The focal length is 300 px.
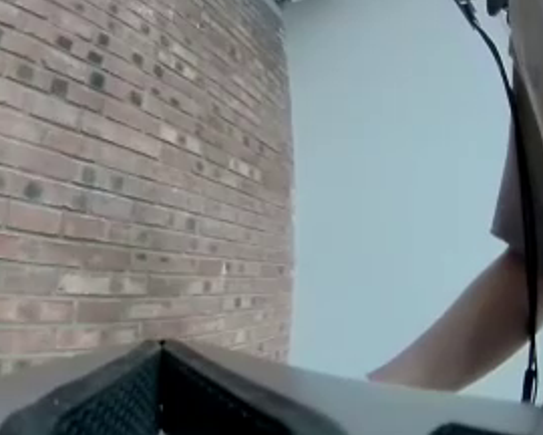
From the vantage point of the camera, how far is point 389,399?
0.074 meters

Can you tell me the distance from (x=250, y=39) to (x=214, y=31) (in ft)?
0.984

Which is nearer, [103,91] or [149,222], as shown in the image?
[103,91]

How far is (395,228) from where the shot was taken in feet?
4.284

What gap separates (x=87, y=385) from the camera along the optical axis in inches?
2.67

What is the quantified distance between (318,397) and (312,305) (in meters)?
1.380

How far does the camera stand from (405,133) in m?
1.332

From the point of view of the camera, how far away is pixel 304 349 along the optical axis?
1.383 metres

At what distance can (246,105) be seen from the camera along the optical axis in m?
1.180

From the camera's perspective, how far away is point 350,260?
1366mm

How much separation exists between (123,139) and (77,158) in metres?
0.139

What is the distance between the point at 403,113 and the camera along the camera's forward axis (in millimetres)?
1345

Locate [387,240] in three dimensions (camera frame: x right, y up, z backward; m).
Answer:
(0.475, -0.096, -1.313)

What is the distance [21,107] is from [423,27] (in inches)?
65.20

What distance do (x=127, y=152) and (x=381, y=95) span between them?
47.06 inches

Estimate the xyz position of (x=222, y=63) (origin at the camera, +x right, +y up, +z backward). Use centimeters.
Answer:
(-15.6, 57.5, -105.7)

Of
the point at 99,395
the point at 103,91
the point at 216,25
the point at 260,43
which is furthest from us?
the point at 260,43

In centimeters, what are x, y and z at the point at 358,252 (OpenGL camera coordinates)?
(37.0, -14.8, -135.6)

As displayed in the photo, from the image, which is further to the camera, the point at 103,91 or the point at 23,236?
the point at 103,91

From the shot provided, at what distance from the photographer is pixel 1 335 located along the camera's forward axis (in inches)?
15.03

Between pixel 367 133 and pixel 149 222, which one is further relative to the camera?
pixel 367 133

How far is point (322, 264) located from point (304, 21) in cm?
133.8

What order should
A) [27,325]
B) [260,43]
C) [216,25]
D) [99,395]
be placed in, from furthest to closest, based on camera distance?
1. [260,43]
2. [216,25]
3. [27,325]
4. [99,395]
